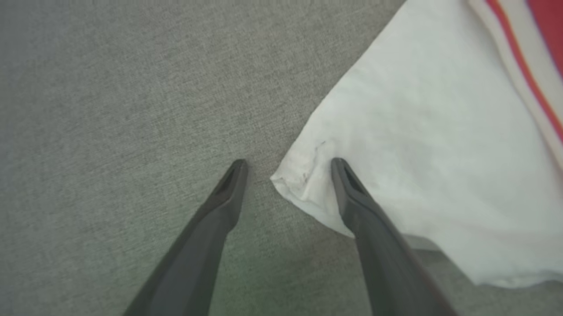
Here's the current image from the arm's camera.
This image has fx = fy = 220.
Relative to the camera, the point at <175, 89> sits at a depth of 10.6 cm.
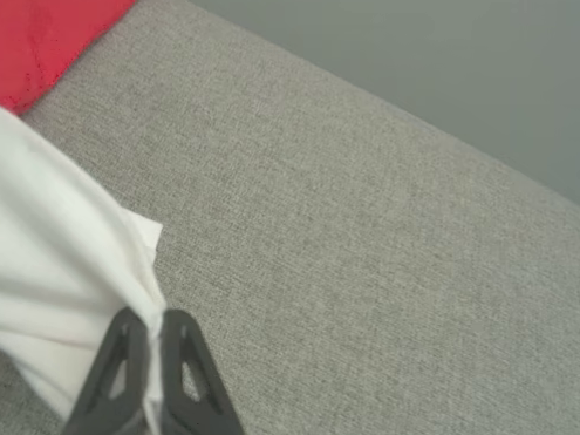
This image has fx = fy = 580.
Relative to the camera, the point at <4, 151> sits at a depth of 11.7 cm.
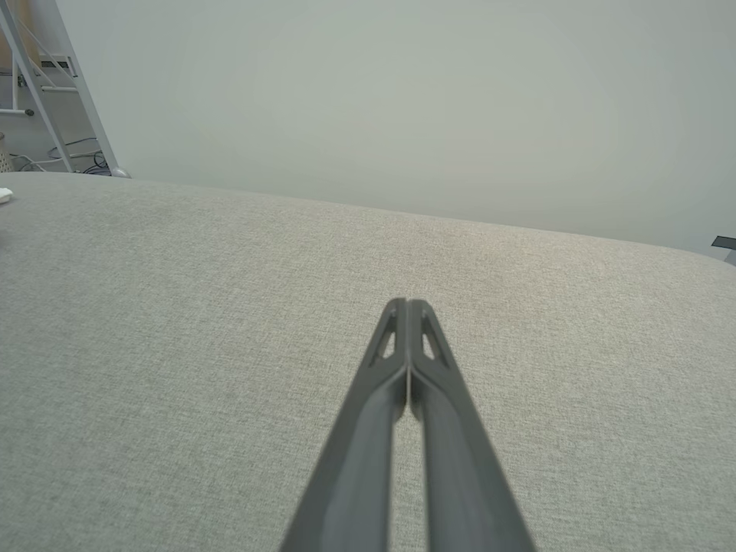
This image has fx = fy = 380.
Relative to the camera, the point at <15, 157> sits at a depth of 152.4 cm.
